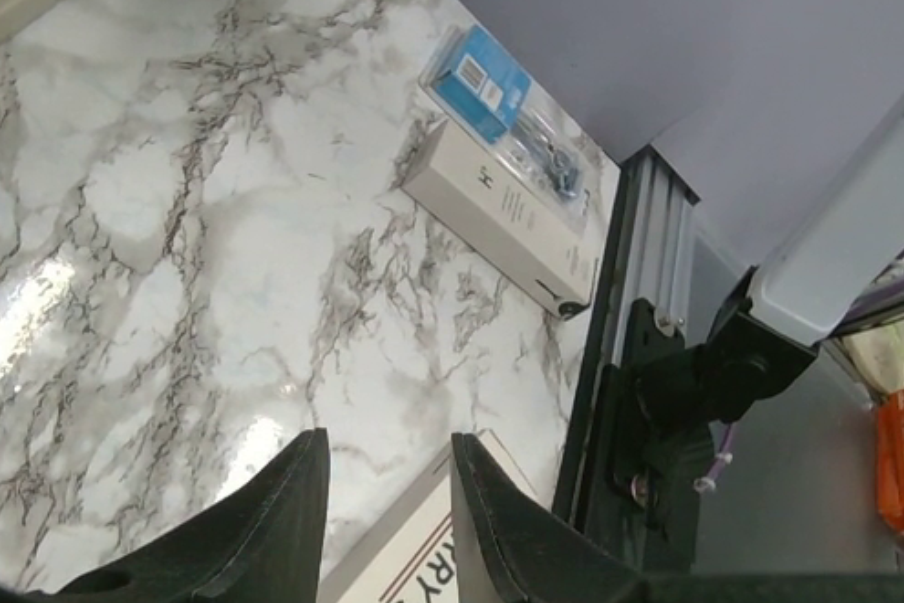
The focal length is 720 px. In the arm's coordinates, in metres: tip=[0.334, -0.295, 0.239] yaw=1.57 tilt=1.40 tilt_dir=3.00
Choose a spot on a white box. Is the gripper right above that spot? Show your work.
White box: at (457, 179)
Spot straight below the gripper: (102, 590)
Gap right in the picture ≈ 0.173 m
Gap up in the picture ≈ 0.286 m
Picture right, in the arm's axes = (cos(yaw), sin(yaw)) = (cos(1.57), sin(1.57)) = (0.001, 1.000)
Picture up, in the arm's axes = (-sin(yaw), cos(yaw)) = (-1.000, 0.001)
Move = gap right × picture right + gap up × picture up = 0.173 × (0.001, 1.000) + 0.286 × (-1.000, 0.001) = (-0.286, 0.173) m
New position = tip + move = (0.334, -0.295) + (-0.286, 0.173) = (0.048, -0.122) m
Distance to move = √((-0.286)² + 0.173²) = 0.334 m
Lined up (within 0.02 m)? 0.334 ≥ 0.02, so no
